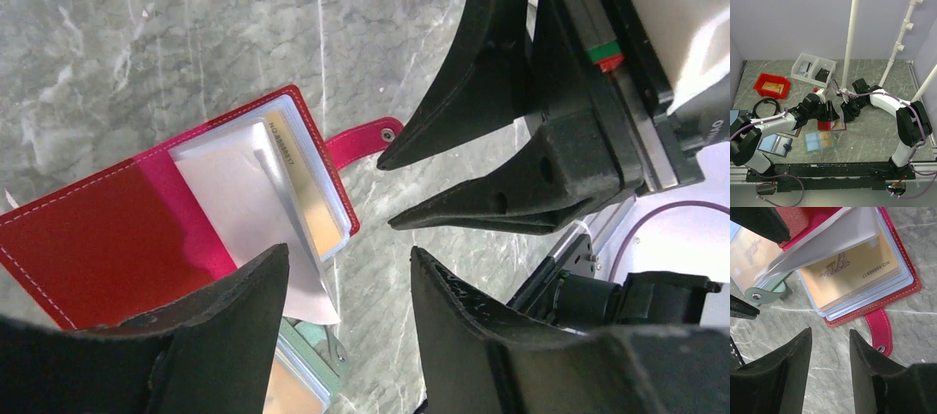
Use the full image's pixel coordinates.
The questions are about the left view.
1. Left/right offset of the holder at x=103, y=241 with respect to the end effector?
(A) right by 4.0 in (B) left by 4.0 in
(B) left by 4.0 in
